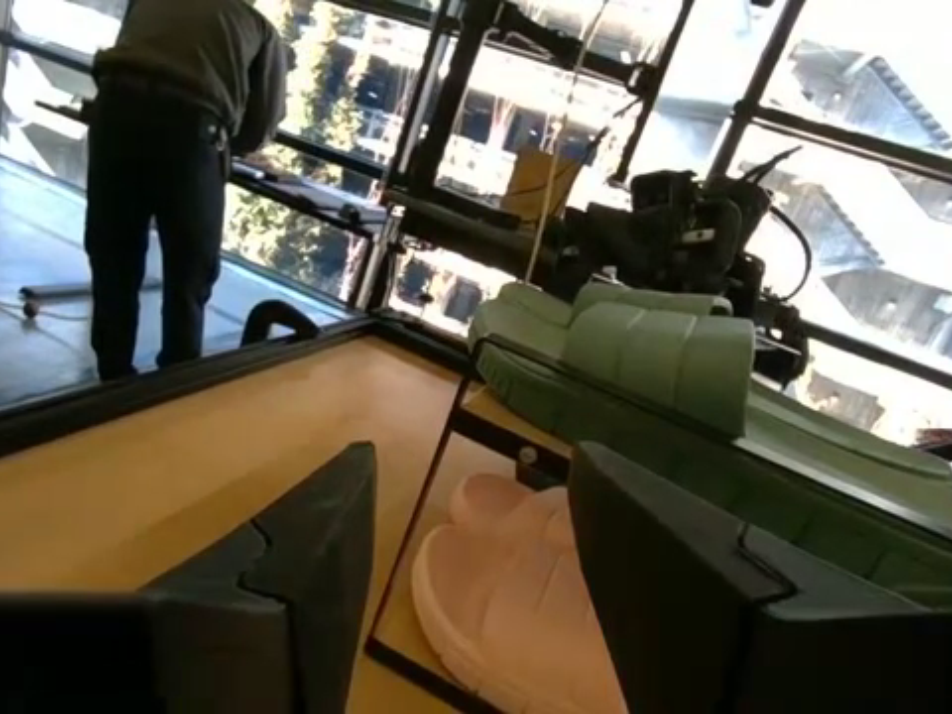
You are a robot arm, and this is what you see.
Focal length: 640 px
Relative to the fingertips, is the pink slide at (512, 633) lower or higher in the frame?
lower

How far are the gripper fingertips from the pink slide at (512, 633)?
approx. 288 millimeters

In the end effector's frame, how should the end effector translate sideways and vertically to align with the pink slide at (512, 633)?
47 millimeters to the right, 210 millimeters down

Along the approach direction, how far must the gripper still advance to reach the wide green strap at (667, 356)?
approx. 133 millimeters

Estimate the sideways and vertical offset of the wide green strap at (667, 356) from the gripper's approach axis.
87 millimeters to the right, 25 millimeters down

